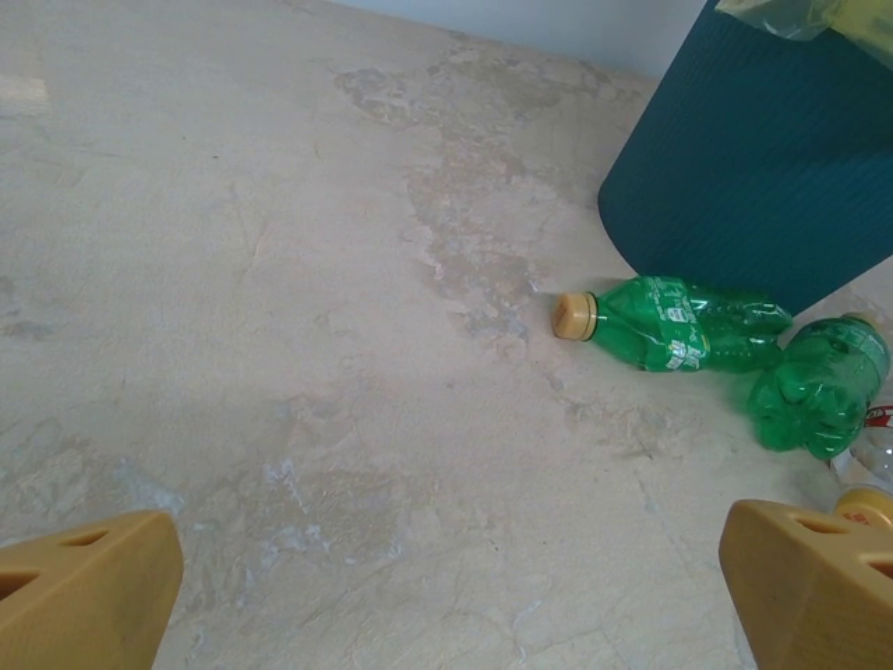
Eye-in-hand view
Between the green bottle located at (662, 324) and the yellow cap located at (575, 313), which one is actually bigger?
green bottle
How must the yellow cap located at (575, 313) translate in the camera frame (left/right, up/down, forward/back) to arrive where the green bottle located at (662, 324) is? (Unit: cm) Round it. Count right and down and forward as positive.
[6, 1, 0]
